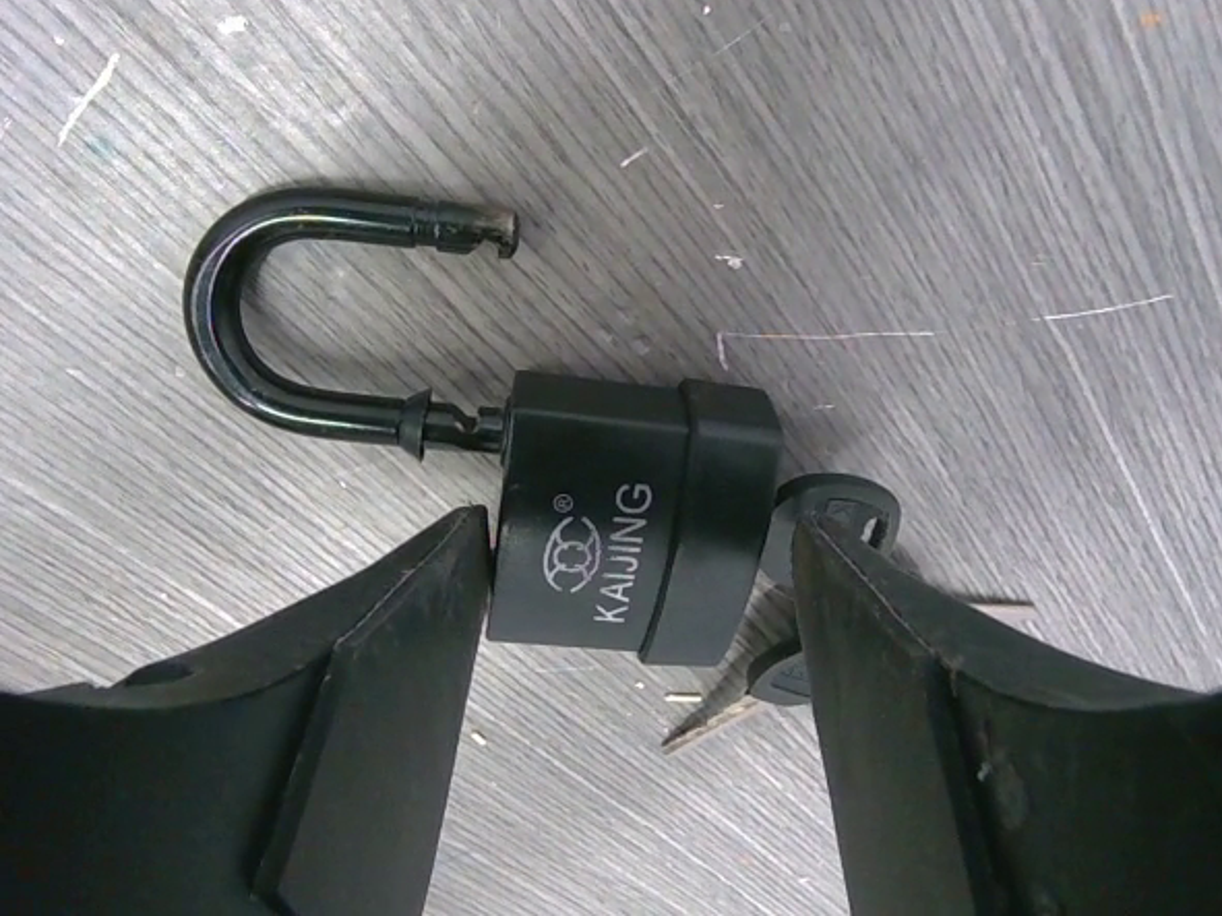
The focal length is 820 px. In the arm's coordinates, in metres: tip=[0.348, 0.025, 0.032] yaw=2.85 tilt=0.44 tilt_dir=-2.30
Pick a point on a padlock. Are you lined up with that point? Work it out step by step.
Padlock: pixel (642, 486)
Spot straight below the gripper: (638, 526)
Gap right in the picture: about -0.001 m
Gap up in the picture: about 0.012 m
Picture right, in the arm's axes = (cos(yaw), sin(yaw)) = (cos(2.85), sin(2.85)) = (-0.958, 0.287)
Picture up, in the arm's axes = (-sin(yaw), cos(yaw)) = (-0.287, -0.958)
Move = gap right * picture right + gap up * picture up = -0.001 * (-0.958, 0.287) + 0.012 * (-0.287, -0.958) = (-0.002, -0.012) m
Target = tip + move = (0.348, 0.025) + (-0.002, -0.012) = (0.346, 0.013) m
Length of the move = sqrt((-0.002)^2 + (-0.012)^2) = 0.012 m
Lined up (within 0.02 m)? 0.012 < 0.02, so yes
